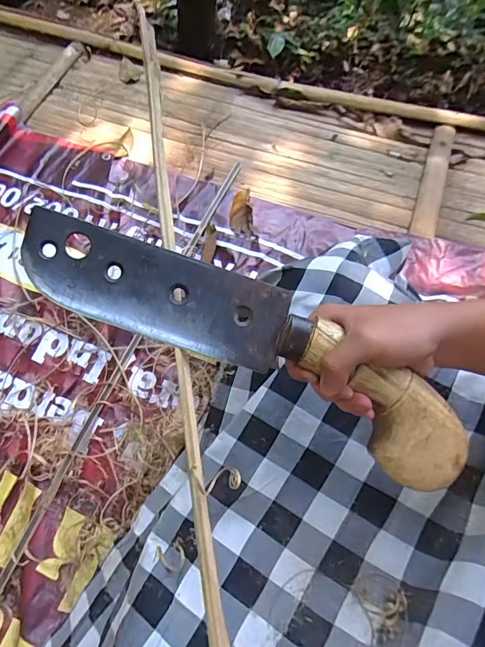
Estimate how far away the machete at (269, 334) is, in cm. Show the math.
Endpoints: (27, 222), (467, 453)
True span ≈ 39.6 cm
Span in pixels = √((467 - 27)² + (453 - 222)²) = 497 px
Focal length ≈ 410 px
Depth = focal length · true span / span in pixels = 410 · 39.6 / 497 = 32.7 cm
